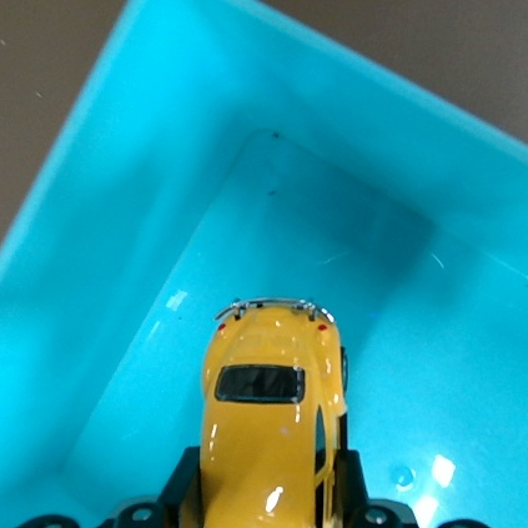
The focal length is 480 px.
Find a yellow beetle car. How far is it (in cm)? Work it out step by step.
Position in the image: (273, 433)
Endpoints: (202, 447), (335, 451)
Span in the image = √((335 - 202)² + (451 - 447)²) = 133 px
Physical span ≈ 4.0 cm
Depth = focal length · physical span / span in the image = 480 · 4.0 / 133 = 14.4 cm
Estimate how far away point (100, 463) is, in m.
0.25
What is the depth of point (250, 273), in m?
0.24
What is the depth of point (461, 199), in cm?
17.5
